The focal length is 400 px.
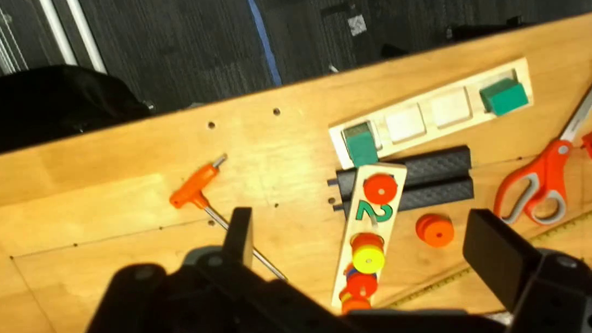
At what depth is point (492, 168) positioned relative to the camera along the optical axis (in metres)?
0.475

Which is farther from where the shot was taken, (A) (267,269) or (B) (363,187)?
(A) (267,269)

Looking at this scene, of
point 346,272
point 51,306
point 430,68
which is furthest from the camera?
point 51,306

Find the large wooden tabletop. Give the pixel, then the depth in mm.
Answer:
(115, 172), 503 mm

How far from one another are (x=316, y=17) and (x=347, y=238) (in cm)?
96.5

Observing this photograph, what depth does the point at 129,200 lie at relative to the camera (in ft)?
1.693

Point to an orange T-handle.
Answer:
(196, 184)

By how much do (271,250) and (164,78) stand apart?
3.342 feet

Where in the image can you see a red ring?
(380, 189)

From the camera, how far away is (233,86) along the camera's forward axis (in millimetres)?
1363

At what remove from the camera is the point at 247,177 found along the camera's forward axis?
0.495 metres

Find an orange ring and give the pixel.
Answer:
[367,240]

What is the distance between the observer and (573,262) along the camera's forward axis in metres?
0.117

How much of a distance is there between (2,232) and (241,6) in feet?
3.191

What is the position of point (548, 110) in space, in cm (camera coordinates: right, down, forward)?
(27.8, -6.1, 44.8)

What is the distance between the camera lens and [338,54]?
4.299ft

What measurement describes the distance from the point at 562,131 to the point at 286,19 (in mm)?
987

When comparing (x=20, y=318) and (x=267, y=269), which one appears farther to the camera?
(x=20, y=318)

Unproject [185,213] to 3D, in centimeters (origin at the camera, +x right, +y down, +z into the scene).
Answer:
(-14.5, 6.1, 51.8)

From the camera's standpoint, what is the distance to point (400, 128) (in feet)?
1.505

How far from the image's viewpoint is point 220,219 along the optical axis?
0.511 meters
